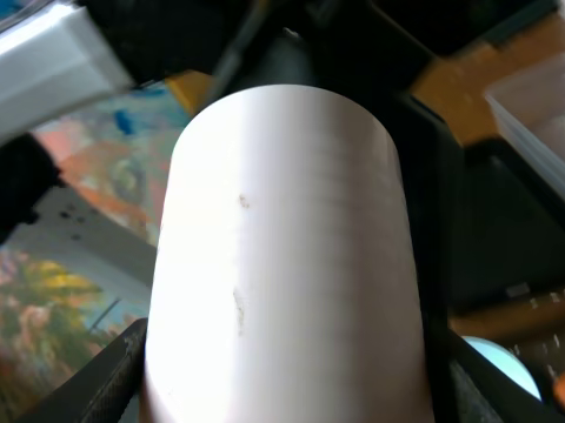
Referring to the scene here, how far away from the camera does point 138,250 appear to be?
39.2 cm

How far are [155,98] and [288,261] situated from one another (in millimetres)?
897

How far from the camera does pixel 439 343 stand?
0.078 meters

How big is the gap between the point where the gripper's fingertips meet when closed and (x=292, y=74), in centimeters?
7.9

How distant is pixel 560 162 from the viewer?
412 millimetres

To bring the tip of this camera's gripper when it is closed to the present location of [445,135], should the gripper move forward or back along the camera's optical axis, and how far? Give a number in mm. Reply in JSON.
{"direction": "forward", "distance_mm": 51}

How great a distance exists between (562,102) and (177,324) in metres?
0.708

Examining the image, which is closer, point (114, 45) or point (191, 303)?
point (191, 303)

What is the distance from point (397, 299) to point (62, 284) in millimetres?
1447

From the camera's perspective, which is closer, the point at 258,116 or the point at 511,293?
the point at 258,116

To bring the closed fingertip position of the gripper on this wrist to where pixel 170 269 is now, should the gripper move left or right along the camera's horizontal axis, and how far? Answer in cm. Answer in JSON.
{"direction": "left", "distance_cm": 2.6}

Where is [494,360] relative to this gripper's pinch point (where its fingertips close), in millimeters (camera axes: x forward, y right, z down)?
(259, 199, 107)

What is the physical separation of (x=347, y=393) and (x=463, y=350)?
1.00 inches

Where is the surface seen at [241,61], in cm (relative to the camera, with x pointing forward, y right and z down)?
(13.8, -1.5, -5.4)

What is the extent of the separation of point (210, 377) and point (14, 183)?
336 millimetres

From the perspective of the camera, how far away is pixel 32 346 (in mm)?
1448

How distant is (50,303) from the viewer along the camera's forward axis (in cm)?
133.3

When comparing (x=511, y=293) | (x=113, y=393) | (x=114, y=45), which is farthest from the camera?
(x=511, y=293)

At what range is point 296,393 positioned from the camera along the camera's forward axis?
0.204 ft

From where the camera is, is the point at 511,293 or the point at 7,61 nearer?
the point at 7,61

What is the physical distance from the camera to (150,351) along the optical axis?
0.255ft

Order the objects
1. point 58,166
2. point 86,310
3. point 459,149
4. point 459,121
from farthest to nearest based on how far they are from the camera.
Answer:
1. point 86,310
2. point 459,121
3. point 58,166
4. point 459,149

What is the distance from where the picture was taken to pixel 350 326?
69 mm

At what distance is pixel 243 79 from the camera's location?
0.141 meters

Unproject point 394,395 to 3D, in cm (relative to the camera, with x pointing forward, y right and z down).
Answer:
(6.9, 2.0, 3.3)

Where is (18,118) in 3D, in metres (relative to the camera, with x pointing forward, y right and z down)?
(0.242, -0.165, -0.059)
